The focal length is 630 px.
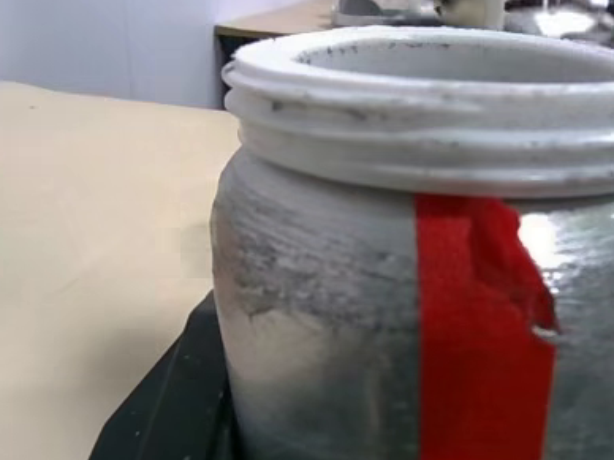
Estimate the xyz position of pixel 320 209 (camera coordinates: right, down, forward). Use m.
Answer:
(0.001, -0.002, 0.056)

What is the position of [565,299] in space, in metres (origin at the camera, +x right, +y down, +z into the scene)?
(0.023, 0.006, 0.054)

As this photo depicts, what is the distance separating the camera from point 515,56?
2.89 inches

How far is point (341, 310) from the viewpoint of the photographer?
5.5cm

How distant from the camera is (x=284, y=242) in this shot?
57mm

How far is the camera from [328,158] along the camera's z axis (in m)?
0.055

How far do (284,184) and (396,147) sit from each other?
1.2 centimetres

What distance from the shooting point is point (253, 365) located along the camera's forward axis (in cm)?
5.9

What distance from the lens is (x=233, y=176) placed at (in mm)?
64

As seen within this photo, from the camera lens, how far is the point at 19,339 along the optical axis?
1.118ft

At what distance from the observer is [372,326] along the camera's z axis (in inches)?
2.16

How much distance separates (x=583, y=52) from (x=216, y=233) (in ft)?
0.151

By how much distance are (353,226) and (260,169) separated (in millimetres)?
12

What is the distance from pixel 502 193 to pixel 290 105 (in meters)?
0.020

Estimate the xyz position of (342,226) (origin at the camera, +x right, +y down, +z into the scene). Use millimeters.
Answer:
(3, 0, 55)

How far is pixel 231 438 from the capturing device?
6.3 cm
